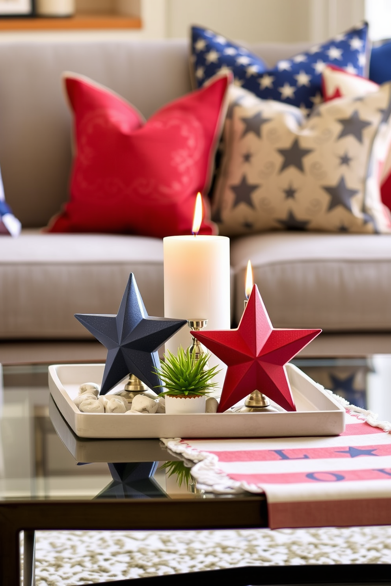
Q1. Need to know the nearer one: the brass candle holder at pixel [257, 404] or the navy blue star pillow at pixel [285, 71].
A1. brass candle holder

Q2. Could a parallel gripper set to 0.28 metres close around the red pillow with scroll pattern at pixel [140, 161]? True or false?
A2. false

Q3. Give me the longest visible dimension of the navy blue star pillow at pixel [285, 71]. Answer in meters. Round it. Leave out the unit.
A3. 0.5

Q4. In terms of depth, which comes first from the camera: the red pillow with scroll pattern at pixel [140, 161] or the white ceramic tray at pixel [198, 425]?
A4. white ceramic tray

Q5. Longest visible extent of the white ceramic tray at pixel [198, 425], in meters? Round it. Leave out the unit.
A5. 0.3

